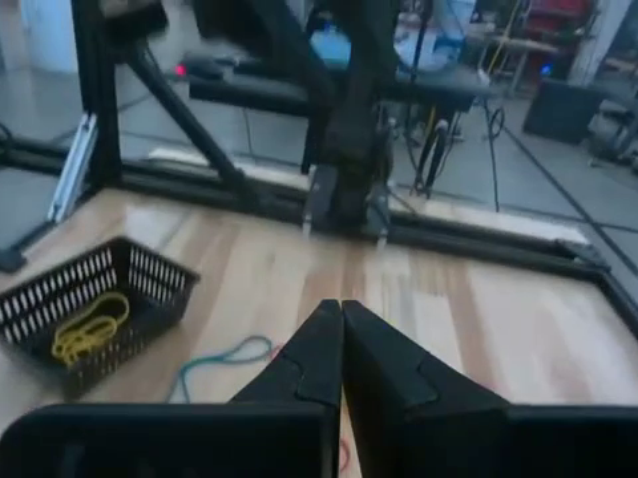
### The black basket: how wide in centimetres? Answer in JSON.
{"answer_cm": 15.5}

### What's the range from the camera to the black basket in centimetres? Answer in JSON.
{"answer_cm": 44.5}

